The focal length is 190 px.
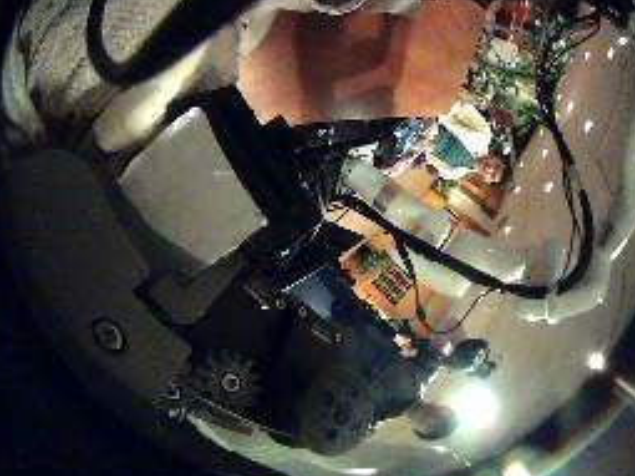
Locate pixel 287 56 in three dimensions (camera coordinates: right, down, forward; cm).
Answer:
(-4.2, -20.4, 14.8)

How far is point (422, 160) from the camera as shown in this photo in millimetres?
969

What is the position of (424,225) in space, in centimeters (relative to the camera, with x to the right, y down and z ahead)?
(25.0, -1.3, 41.9)

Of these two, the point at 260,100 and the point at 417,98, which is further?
the point at 417,98

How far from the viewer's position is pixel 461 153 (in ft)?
3.08

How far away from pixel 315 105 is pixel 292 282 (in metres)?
0.35

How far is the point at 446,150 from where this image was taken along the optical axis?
99.2 centimetres

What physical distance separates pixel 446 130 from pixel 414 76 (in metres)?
0.92

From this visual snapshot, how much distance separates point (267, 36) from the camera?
4.61 inches

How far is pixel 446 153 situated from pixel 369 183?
0.97 meters

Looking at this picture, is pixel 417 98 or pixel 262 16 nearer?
pixel 262 16

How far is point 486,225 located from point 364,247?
4207 mm

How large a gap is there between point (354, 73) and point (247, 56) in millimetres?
181

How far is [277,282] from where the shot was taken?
17.10 inches

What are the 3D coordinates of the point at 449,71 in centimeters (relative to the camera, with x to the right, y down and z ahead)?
(44.2, -48.9, 34.8)

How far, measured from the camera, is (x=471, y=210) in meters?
5.12

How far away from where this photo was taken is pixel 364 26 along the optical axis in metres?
0.14

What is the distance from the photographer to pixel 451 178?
3.715 feet

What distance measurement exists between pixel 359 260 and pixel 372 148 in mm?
4667

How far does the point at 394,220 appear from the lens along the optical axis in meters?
0.47

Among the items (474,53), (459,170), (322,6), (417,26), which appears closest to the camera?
(322,6)

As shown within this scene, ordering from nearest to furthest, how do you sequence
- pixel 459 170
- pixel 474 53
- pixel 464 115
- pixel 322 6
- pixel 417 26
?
1. pixel 322 6
2. pixel 417 26
3. pixel 474 53
4. pixel 464 115
5. pixel 459 170

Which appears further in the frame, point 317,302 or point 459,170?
point 459,170
